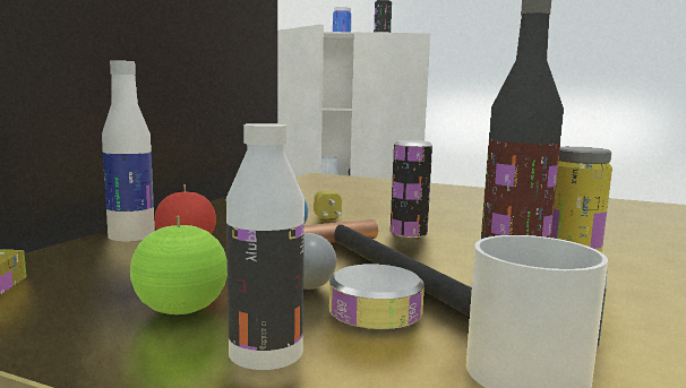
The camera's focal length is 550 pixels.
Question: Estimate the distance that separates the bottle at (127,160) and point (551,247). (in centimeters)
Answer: Around 52.2 cm, point to point.

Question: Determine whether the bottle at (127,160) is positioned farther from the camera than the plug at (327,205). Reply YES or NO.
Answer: NO

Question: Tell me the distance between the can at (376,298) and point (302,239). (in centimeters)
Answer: The distance is about 9.5 cm.

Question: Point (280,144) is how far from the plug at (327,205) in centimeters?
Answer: I'd say 48.5 cm.

